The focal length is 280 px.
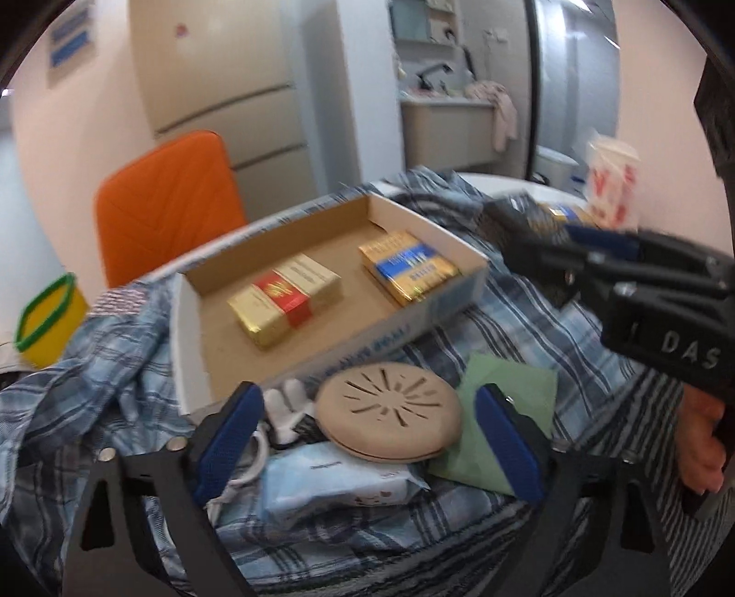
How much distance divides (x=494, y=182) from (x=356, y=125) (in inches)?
33.62

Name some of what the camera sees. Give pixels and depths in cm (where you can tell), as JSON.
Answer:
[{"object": "green pouch", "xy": [478, 456], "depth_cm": 13.7}, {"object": "red band", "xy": [285, 301]}, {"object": "shallow cardboard tray", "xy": [193, 322], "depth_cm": 23.8}, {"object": "blue band", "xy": [404, 261]}]

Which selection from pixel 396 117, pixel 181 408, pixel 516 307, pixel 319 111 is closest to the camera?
pixel 181 408

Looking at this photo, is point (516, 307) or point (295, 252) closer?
point (516, 307)

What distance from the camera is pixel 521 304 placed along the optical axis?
227mm

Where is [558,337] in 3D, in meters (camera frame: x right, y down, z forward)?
(0.159, 0.026, 0.194)

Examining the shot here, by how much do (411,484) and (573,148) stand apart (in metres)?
3.604

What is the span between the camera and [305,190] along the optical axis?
1034 mm

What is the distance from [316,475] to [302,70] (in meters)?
1.700

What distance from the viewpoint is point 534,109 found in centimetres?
126.7

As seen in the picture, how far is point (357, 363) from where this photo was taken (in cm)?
18.8

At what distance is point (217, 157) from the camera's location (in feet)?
1.197

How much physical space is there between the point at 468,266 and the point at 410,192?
176mm

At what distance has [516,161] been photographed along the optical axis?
62.91 inches

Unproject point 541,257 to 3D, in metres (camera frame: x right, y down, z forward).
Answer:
(0.075, -0.021, 0.103)

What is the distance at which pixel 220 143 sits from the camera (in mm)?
361

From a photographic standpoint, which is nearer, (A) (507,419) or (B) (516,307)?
(A) (507,419)

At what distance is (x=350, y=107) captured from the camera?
0.985 meters
